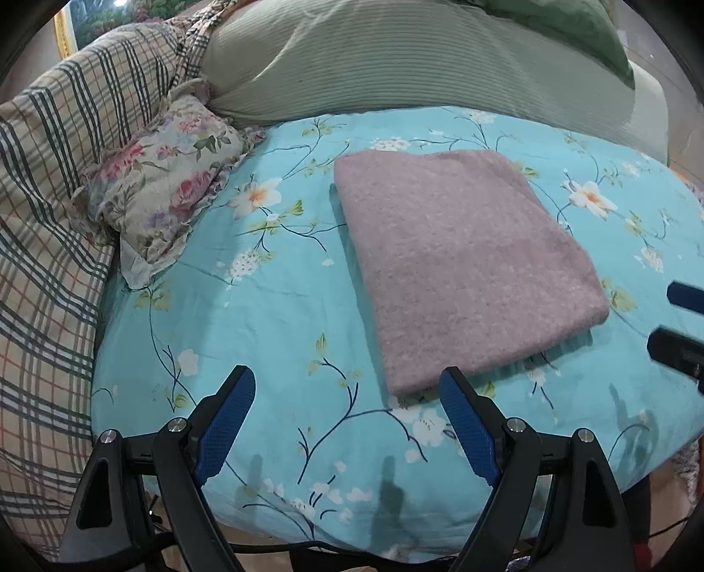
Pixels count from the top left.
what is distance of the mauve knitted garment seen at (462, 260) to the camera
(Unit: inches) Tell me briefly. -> 8.2 inches or so.
